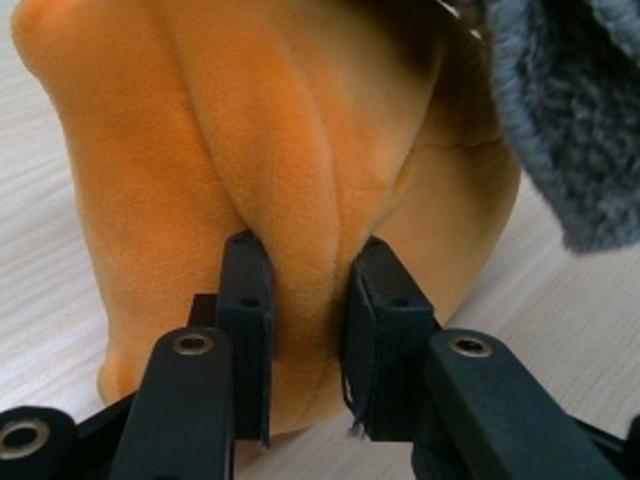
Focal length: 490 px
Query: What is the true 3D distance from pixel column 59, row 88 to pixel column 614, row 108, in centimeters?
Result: That's roughly 10.4 centimeters.
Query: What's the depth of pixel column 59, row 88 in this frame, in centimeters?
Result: Approximately 9.2 centimeters.
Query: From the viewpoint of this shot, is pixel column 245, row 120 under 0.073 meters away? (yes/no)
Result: No
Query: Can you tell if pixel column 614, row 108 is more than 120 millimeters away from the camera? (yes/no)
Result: No
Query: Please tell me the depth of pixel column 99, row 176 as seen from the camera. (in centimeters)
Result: The depth is 9.7 centimeters.
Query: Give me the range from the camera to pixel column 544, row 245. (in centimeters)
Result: It's roughly 22.7 centimeters from the lens.
